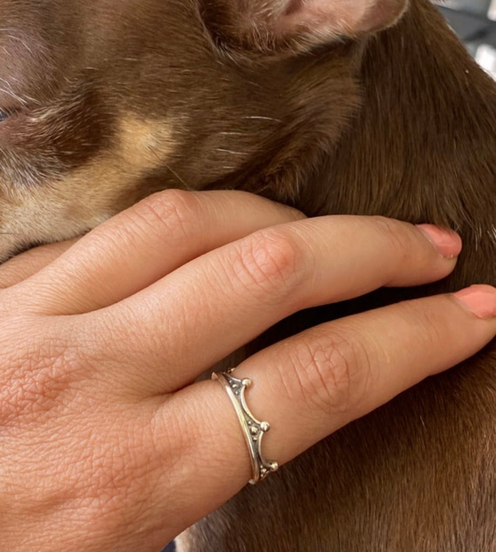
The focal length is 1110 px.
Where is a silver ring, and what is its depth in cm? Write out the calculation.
Position in the image: (247, 424)
Opposite edges: (228, 370), (266, 476)
Size in the image = √((266 − 228)² + (476 − 370)²) = 113 px
True size ≈ 1.8 cm
Depth = focal length × true size ÷ size in the image = 1110 × 1.8 ÷ 113 = 17.7 cm
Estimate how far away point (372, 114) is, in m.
0.206
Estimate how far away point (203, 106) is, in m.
0.202
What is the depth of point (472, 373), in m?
0.202
